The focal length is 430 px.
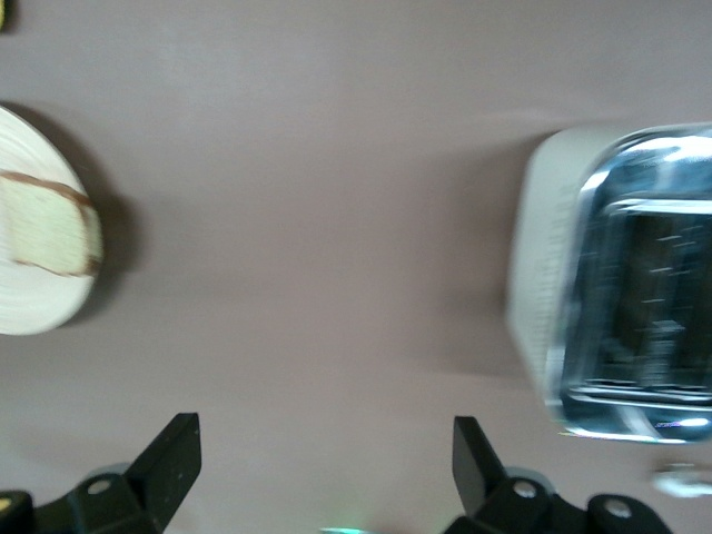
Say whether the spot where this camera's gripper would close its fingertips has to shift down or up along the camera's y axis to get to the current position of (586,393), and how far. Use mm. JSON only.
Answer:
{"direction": "down", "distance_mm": 42}

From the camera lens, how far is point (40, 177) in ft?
1.683

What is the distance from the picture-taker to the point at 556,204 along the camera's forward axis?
1.170 feet

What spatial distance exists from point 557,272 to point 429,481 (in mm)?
412

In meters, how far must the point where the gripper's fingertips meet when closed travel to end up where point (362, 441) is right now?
0.478

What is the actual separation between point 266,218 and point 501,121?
28.6cm

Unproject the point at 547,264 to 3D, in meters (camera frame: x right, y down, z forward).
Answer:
(0.162, -0.004, 0.367)

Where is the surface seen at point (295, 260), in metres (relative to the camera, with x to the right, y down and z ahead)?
(-0.078, -0.010, 0.531)

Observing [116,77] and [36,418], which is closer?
[116,77]

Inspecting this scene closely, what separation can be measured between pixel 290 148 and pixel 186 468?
15.88 inches

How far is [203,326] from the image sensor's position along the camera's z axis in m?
0.576

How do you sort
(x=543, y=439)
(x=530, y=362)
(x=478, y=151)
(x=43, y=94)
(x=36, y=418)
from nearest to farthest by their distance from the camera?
1. (x=530, y=362)
2. (x=478, y=151)
3. (x=43, y=94)
4. (x=543, y=439)
5. (x=36, y=418)

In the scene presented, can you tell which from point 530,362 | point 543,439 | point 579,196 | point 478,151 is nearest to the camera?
point 579,196

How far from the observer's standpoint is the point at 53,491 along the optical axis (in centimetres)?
71.2

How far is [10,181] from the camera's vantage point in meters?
0.501

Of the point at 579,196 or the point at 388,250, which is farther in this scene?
the point at 388,250

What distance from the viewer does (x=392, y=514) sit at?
2.110 feet

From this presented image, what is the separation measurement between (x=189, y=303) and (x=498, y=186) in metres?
0.412

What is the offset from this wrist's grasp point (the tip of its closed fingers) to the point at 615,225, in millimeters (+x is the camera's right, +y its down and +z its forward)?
(192, -91, 137)

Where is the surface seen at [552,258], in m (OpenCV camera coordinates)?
(0.160, -0.009, 0.355)

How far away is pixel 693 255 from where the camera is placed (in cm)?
30.0

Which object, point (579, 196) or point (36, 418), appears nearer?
point (579, 196)

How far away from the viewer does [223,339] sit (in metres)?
0.579

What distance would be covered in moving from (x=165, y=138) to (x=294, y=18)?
201 millimetres

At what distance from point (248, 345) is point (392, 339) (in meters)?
0.193

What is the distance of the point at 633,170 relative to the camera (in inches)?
11.29

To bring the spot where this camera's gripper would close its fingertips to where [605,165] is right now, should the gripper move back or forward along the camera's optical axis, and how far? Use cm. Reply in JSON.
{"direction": "forward", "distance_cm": 12.6}
